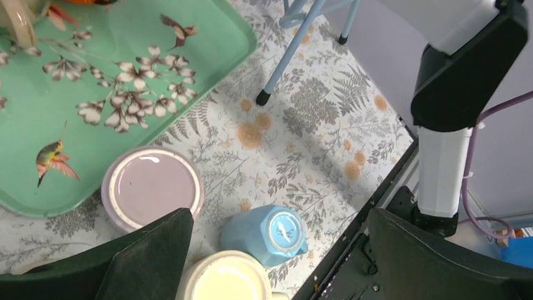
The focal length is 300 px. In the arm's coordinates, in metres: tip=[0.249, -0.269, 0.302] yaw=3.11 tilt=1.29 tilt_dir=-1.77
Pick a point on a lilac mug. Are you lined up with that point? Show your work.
Lilac mug: pixel (152, 186)
Spot straight below the gripper: (168, 258)
Gap right in the image ~ -0.041 m
Gap up in the image ~ 0.065 m
Image right, in the arm's axes = (cos(yaw), sin(yaw)) = (cos(3.11), sin(3.11)) = (-1.000, 0.032)
Image up, in the arm's axes = (-sin(yaw), cos(yaw)) = (-0.032, -1.000)
Move = gap right * image right + gap up * image up = -0.041 * (-1.000, 0.032) + 0.065 * (-0.032, -1.000) = (0.039, -0.066) m
New position = tip + move = (0.249, -0.269) + (0.039, -0.066) = (0.288, -0.335) m
Length of the move = sqrt(0.039**2 + (-0.066)**2) = 0.077 m
Lined up (within 0.02 m)? 0.077 >= 0.02, so no
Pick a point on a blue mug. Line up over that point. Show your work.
Blue mug: pixel (268, 236)
Spot straight below the gripper: (168, 258)
Gap right in the image ~ 0.085 m
Gap up in the image ~ 0.021 m
Image right, in the arm's axes = (cos(yaw), sin(yaw)) = (cos(3.11), sin(3.11)) = (-1.000, 0.032)
Image up, in the arm's axes = (-sin(yaw), cos(yaw)) = (-0.032, -1.000)
Move = gap right * image right + gap up * image up = 0.085 * (-1.000, 0.032) + 0.021 * (-0.032, -1.000) = (-0.086, -0.018) m
New position = tip + move = (0.249, -0.269) + (-0.086, -0.018) = (0.163, -0.287) m
Length of the move = sqrt((-0.086)**2 + (-0.018)**2) = 0.088 m
Lined up to begin with (within 0.02 m)? 0.088 >= 0.02, so no
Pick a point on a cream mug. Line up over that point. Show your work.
Cream mug: pixel (226, 296)
Spot straight below the gripper: (168, 258)
Gap right in the image ~ 0.050 m
Gap up in the image ~ -0.043 m
Image right, in the arm's axes = (cos(yaw), sin(yaw)) = (cos(3.11), sin(3.11)) = (-1.000, 0.032)
Image up, in the arm's axes = (-sin(yaw), cos(yaw)) = (-0.032, -1.000)
Move = gap right * image right + gap up * image up = 0.050 * (-1.000, 0.032) + (-0.043) * (-0.032, -1.000) = (-0.049, 0.045) m
New position = tip + move = (0.249, -0.269) + (-0.049, 0.045) = (0.200, -0.224) m
Length of the move = sqrt((-0.049)**2 + 0.045**2) = 0.067 m
Lined up to begin with (within 0.02 m)? 0.067 >= 0.02, so no
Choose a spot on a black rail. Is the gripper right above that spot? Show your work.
Black rail: pixel (352, 282)
Spot straight below the gripper: (168, 258)
Gap right in the image ~ 0.305 m
Gap up in the image ~ -0.022 m
Image right, in the arm's axes = (cos(yaw), sin(yaw)) = (cos(3.11), sin(3.11)) = (-1.000, 0.032)
Image up, in the arm's axes = (-sin(yaw), cos(yaw)) = (-0.032, -1.000)
Move = gap right * image right + gap up * image up = 0.305 * (-1.000, 0.032) + (-0.022) * (-0.032, -1.000) = (-0.304, 0.032) m
New position = tip + move = (0.249, -0.269) + (-0.304, 0.032) = (-0.055, -0.237) m
Length of the move = sqrt((-0.304)**2 + 0.032**2) = 0.306 m
Lined up (within 0.02 m)? 0.306 >= 0.02, so no
